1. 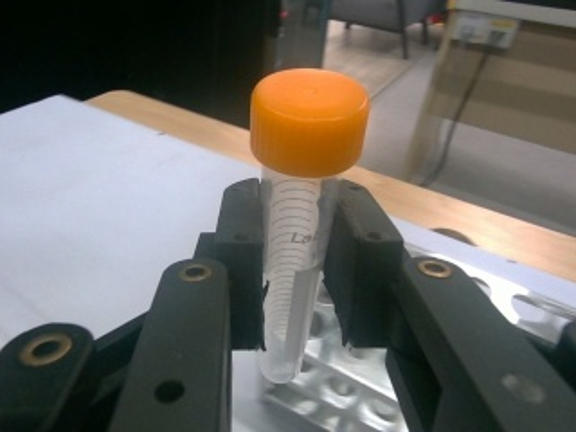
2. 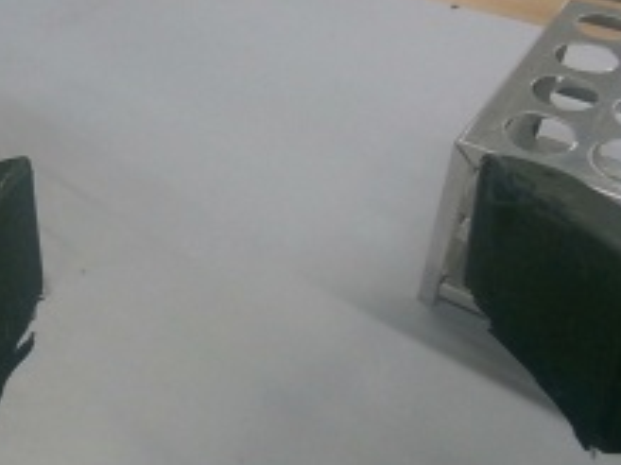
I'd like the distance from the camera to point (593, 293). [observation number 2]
8.2 centimeters
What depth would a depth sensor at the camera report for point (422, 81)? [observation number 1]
279.6 centimeters
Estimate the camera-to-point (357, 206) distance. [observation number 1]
8.4 centimeters
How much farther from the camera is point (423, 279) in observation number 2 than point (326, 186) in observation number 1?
16.0 centimeters
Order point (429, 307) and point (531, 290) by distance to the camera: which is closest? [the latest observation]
point (531, 290)
